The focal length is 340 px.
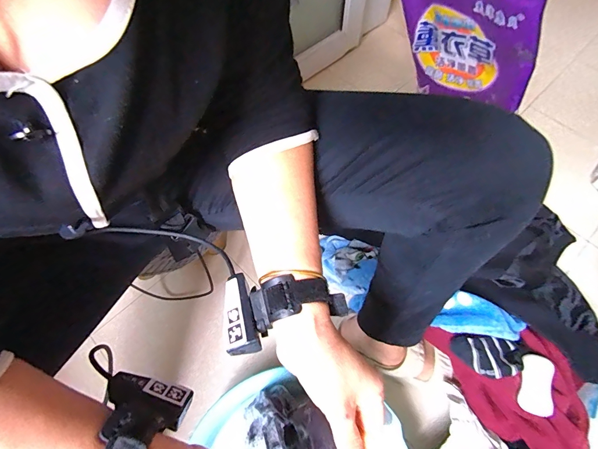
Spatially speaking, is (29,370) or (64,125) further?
(29,370)

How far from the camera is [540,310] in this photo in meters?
0.594

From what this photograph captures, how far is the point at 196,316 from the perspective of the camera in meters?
0.657

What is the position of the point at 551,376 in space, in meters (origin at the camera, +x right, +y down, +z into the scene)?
(0.371, 0.223, 0.505)

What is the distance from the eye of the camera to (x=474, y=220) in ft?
0.957

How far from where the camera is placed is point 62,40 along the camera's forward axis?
0.572ft

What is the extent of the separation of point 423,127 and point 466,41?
0.501 meters

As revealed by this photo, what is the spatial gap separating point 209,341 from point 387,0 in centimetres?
106.3

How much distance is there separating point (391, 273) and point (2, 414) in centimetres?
36.4

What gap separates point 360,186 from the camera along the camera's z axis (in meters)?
0.329

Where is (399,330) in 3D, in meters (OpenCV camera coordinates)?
(0.145, 0.153, 0.496)

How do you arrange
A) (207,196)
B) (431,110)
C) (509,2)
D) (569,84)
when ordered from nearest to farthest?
(431,110), (207,196), (509,2), (569,84)

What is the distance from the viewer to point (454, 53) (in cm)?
72.5

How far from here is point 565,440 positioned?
0.462 m

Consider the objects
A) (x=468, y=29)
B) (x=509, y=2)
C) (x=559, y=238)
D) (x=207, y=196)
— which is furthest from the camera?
(x=559, y=238)

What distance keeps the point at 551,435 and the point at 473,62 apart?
2.167 feet

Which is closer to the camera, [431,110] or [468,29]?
[431,110]

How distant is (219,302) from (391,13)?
1.018 m

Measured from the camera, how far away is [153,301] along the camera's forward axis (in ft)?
2.160

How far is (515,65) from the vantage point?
0.605 m

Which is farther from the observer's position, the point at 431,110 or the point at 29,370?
the point at 431,110

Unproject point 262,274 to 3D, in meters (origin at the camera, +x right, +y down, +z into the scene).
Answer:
(-0.033, 0.045, 0.309)

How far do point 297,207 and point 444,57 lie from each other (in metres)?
0.657
